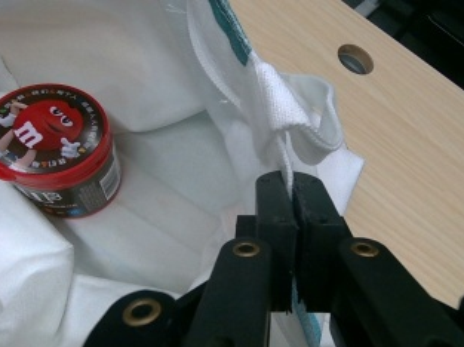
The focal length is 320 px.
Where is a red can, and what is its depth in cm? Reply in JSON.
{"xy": [46, 144], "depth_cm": 17.9}
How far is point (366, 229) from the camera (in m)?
0.301
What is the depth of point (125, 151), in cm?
26.9
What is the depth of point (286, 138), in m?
0.103
